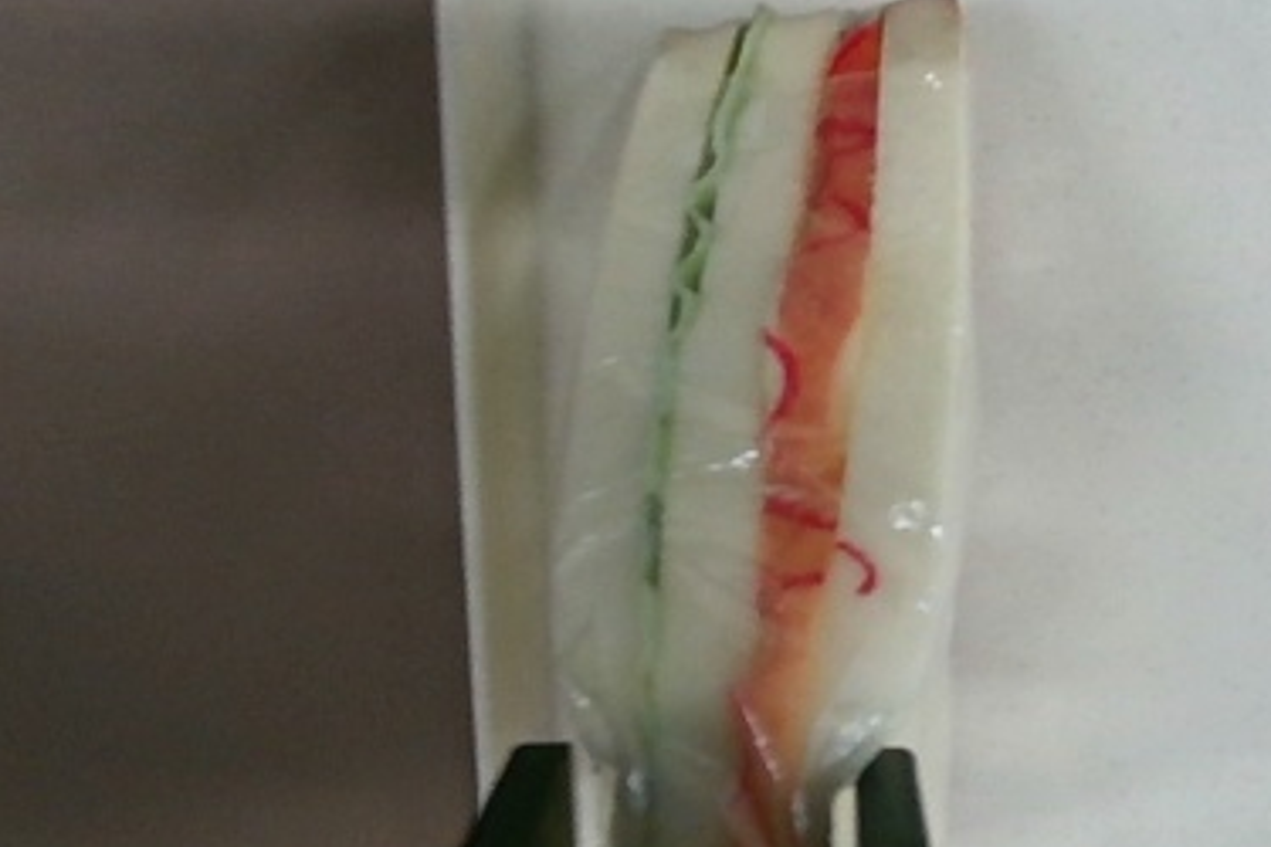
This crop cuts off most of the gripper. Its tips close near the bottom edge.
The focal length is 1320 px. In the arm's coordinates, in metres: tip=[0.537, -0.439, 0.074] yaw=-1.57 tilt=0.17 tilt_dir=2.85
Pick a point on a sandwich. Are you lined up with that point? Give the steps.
Sandwich: at (767, 540)
Spot straight below the gripper: (718, 807)
Error right in the image ≈ 0.007 m
Error up in the image ≈ 0.038 m
Image right, in the arm's axes = (cos(yaw), sin(yaw)) = (cos(-1.57), sin(-1.57)) = (0.001, -1.000)
Image up, in the arm's axes = (-sin(yaw), cos(yaw)) = (1.000, 0.001)
Move = error right × image right + error up × image up = 0.007 × (0.001, -1.000) + 0.038 × (1.000, 0.001) = (0.038, -0.007) m
Goal = tip + move = (0.537, -0.439) + (0.038, -0.007) = (0.575, -0.446) m
Distance to move = √(0.038² + (-0.007)²) = 0.039 m
Lined up (within 0.02 m)? 0.039 ≥ 0.02, so no
